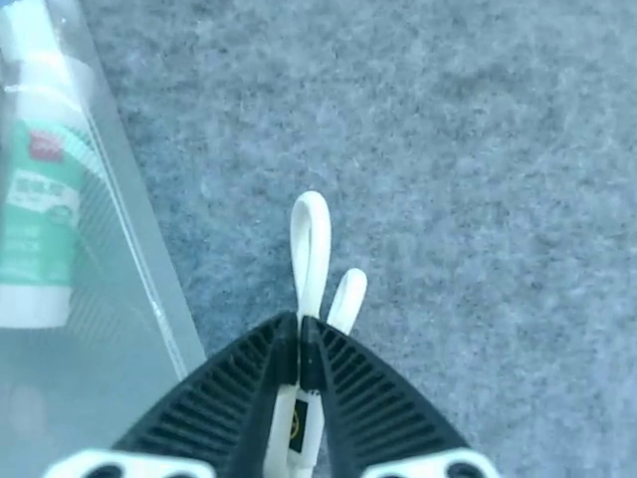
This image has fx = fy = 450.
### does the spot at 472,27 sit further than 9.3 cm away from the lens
yes

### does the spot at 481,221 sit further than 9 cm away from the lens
yes

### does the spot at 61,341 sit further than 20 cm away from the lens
no

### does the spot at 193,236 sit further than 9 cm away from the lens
yes

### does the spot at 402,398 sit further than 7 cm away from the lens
yes

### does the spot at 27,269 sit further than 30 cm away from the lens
no

